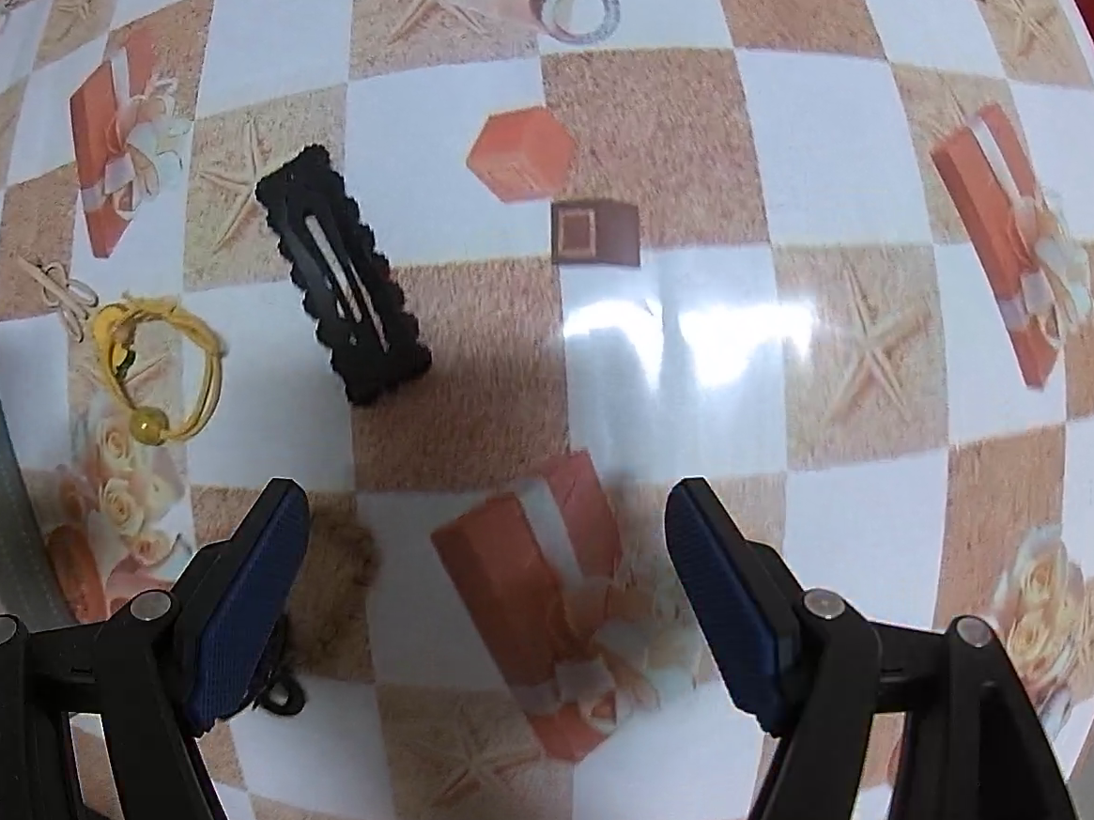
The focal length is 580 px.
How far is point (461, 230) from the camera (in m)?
0.167
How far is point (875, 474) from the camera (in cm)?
14.3
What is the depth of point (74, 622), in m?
0.181
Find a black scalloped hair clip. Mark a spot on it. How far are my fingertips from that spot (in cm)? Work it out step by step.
Where the fingertips would meet: at (489, 498), depth ≈ 12.9 cm
Black scalloped hair clip: at (351, 293), depth ≈ 16.6 cm
Forward = object depth - fingertip depth = 16.6 - 12.9 = 3.7 cm
Right of the fingertips ≈ -4.0 cm
Down from the fingertips ≈ -5.0 cm
Distance = √(forward² + right² + down²) = √(3.7² + (-4.0)² + (-5.0)²) = 7.4 cm
